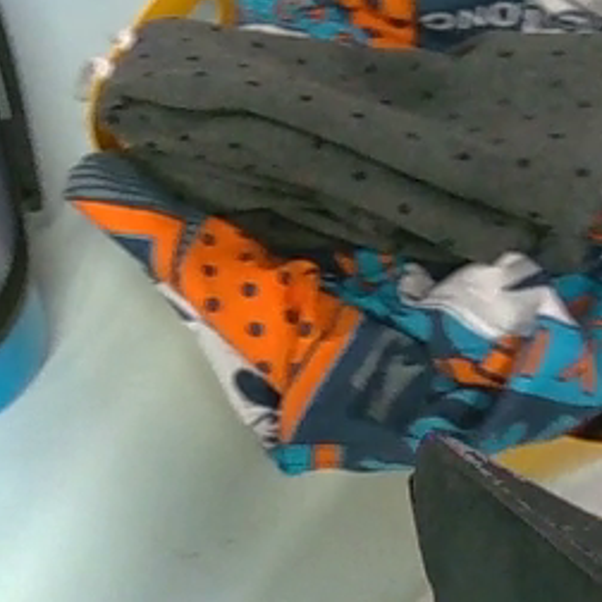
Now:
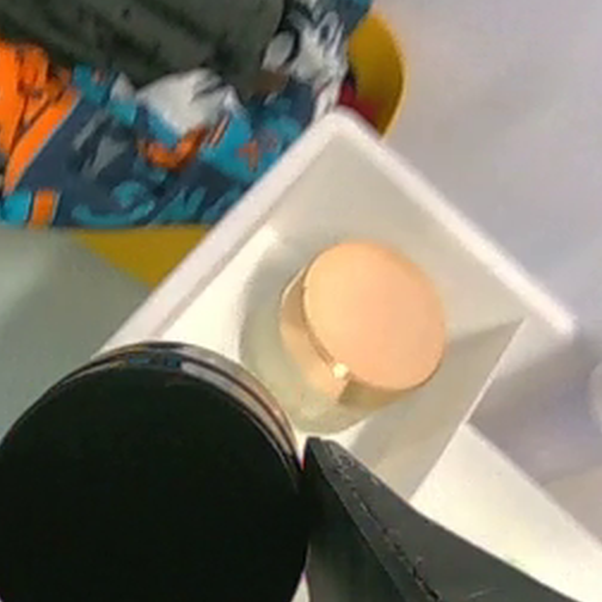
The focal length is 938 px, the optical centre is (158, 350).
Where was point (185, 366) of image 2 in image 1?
moved
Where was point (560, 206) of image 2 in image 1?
out of view
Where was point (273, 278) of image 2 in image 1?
out of view
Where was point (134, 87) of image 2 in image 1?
[428, 279]
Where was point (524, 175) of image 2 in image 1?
out of view
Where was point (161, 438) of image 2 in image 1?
moved
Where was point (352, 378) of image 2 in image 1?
out of view
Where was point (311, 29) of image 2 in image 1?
out of view
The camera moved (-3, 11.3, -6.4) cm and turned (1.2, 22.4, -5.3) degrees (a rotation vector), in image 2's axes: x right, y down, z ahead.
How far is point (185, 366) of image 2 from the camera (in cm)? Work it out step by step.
Match in image 1: it moved, so can't triangulate
Depth ≈ 13.2 cm
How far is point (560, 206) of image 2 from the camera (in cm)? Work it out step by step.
Match in image 1: out of view, so can't triangulate
Depth ≈ 60.8 cm
